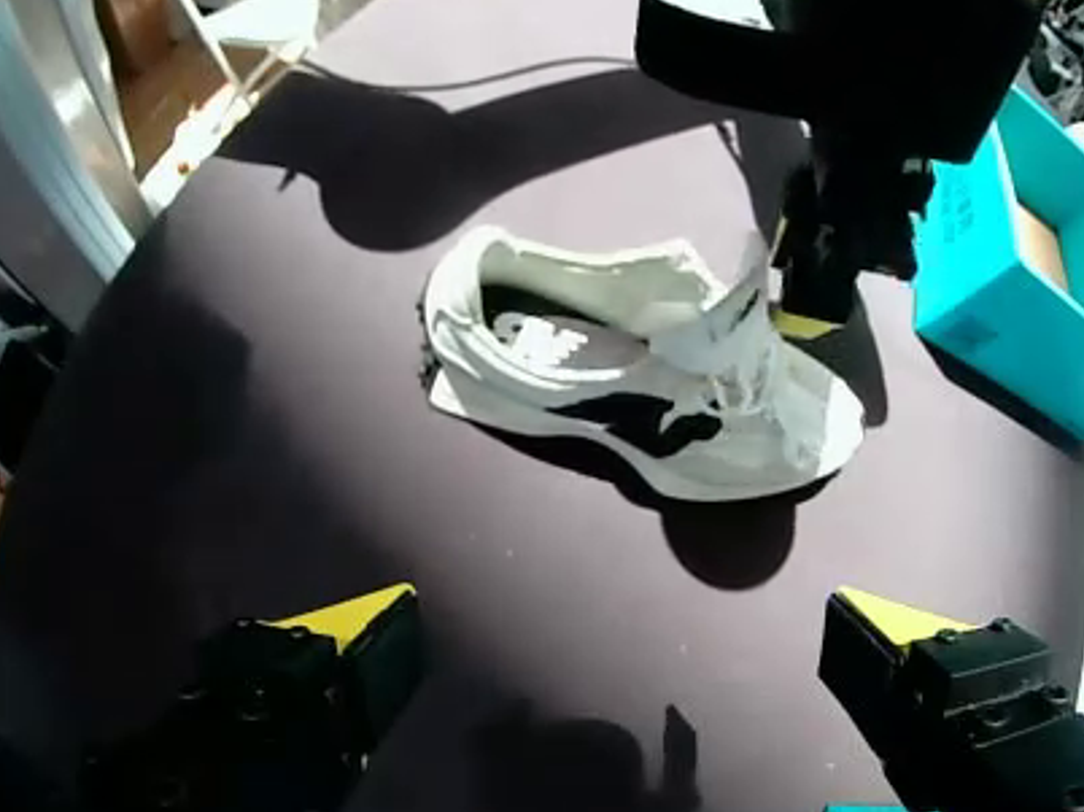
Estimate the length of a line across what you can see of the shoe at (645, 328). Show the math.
Real size ~ 13.4 cm
Endpoints: (634, 468), (653, 245)
Size in the image = sqrt((653 - 634)**2 + (468 - 245)**2) = 224 px
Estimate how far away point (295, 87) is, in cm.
40.3
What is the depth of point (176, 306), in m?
0.312
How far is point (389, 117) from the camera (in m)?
0.416
